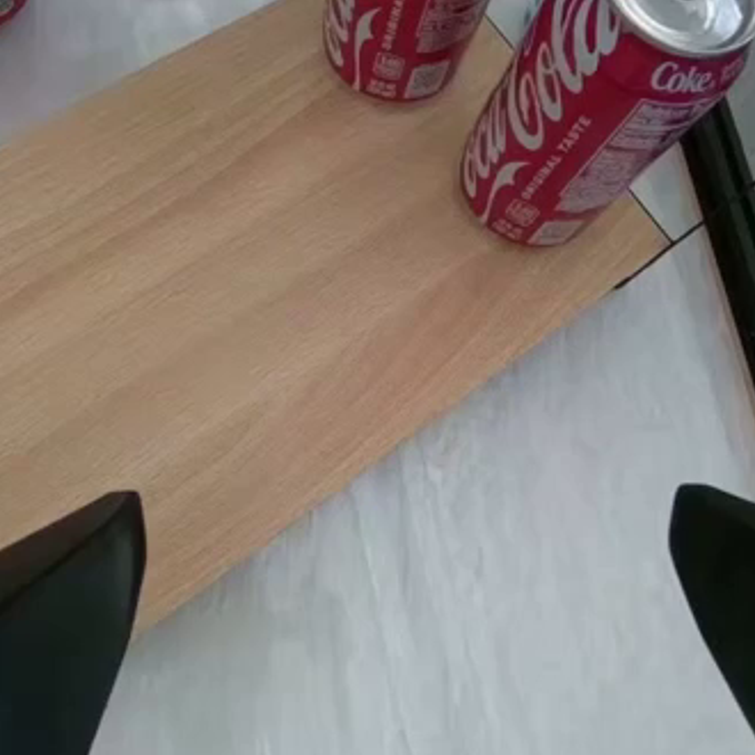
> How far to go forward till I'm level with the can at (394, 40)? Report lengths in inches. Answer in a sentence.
Moving straight along its axis, the tool tip reaches the level of the can at (394, 40) after 9.2 in.
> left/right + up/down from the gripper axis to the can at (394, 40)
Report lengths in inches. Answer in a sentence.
In the end effector's frame, pointing the fingers straight at the can at (394, 40) calls for a shift of 0.5 in to the right and 3.6 in up.
